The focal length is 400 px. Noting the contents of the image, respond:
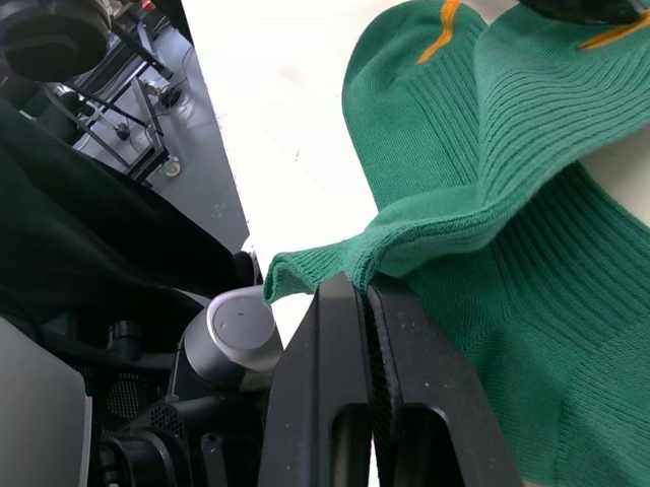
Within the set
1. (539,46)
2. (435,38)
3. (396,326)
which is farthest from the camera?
(435,38)

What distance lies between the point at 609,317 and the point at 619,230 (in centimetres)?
2.6

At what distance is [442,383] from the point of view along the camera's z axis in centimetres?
6.0

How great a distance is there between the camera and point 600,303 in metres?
0.108

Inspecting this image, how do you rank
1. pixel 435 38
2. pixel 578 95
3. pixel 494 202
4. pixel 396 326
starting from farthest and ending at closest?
1. pixel 435 38
2. pixel 578 95
3. pixel 494 202
4. pixel 396 326

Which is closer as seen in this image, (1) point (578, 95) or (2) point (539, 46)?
(1) point (578, 95)

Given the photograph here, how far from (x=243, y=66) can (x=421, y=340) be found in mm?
302

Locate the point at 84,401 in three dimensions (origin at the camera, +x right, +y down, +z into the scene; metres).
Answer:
(-0.128, 0.085, 0.209)

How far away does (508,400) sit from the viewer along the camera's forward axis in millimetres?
110

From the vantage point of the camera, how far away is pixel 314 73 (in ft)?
0.853

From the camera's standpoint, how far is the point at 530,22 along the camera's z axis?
160 millimetres

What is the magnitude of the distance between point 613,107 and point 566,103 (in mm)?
15

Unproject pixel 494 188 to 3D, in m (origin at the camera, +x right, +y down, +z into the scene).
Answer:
(0.040, -0.012, 0.094)

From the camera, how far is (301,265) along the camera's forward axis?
11.8cm

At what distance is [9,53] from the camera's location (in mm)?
260

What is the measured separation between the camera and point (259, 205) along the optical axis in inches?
9.24

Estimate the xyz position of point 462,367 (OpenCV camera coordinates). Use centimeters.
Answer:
(2.2, 2.0, 6.3)

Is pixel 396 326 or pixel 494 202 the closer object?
pixel 396 326

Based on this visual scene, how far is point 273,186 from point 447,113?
108 mm

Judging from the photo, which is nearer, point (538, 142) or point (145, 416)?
point (538, 142)

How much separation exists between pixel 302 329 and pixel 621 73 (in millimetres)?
133

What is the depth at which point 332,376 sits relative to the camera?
0.061 metres
